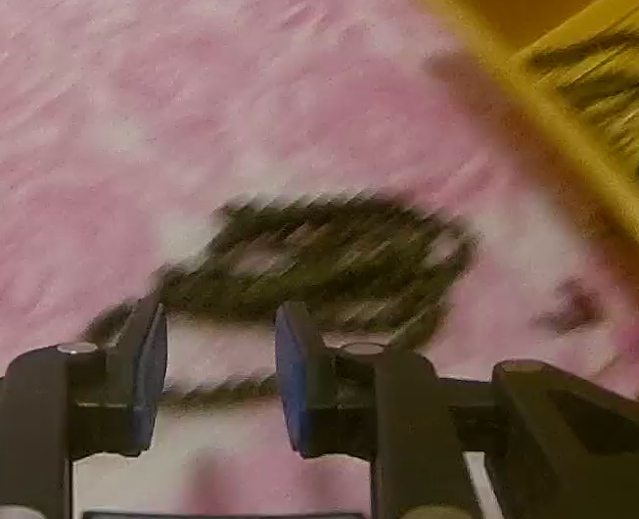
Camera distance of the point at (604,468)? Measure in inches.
2.9
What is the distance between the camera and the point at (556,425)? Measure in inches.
3.3
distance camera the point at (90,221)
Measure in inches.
10.3
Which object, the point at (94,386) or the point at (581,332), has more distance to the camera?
point at (581,332)
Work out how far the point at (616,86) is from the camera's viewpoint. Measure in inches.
12.9
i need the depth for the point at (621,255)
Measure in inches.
11.2
